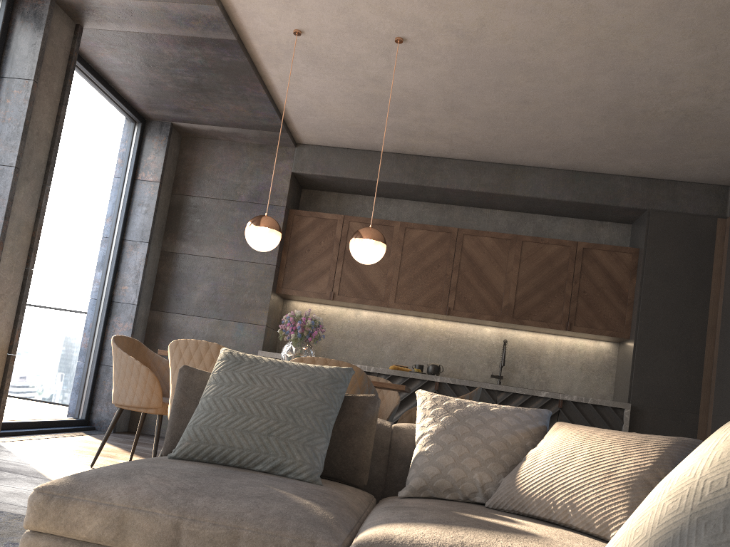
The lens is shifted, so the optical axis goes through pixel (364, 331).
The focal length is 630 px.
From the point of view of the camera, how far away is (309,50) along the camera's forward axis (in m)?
4.51

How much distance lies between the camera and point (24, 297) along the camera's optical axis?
4.33 m

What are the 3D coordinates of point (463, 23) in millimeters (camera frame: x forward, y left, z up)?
(3922, -611, 1921)

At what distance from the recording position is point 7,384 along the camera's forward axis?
4.28 meters

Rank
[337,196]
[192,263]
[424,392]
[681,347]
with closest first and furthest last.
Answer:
[424,392], [681,347], [192,263], [337,196]

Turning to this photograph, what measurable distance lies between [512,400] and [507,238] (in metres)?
1.57

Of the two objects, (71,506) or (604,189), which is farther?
(604,189)

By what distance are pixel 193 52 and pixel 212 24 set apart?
0.48 meters

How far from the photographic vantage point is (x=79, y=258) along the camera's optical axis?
17.7 feet

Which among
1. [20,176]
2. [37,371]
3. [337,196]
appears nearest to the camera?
[20,176]

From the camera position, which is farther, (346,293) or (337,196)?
(337,196)

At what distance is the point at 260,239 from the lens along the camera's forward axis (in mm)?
4040

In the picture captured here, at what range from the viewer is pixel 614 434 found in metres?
2.00

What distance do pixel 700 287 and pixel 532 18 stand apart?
10.2ft

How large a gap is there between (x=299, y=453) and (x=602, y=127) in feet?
13.6

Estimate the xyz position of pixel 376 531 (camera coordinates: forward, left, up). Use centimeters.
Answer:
(159, -3, -51)

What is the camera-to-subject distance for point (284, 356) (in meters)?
3.94

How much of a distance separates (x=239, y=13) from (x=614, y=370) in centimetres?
454

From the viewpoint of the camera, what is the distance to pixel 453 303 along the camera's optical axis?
6036 millimetres

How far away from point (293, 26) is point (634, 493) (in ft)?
12.3

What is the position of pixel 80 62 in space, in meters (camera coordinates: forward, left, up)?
(5.00, 2.26, 2.14)

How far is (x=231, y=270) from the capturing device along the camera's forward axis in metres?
6.18

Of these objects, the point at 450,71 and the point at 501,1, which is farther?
the point at 450,71
